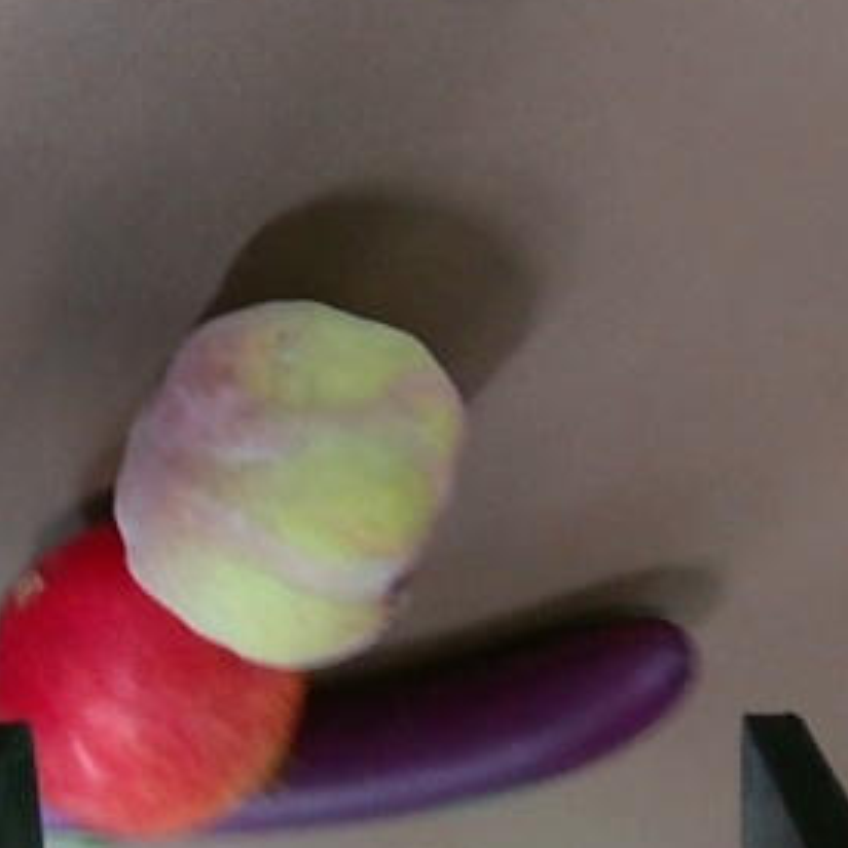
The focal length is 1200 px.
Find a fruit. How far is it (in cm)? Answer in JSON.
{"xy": [158, 729], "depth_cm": 27.4}
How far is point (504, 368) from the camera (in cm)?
29.5
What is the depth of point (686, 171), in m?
0.263
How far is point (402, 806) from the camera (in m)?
0.347
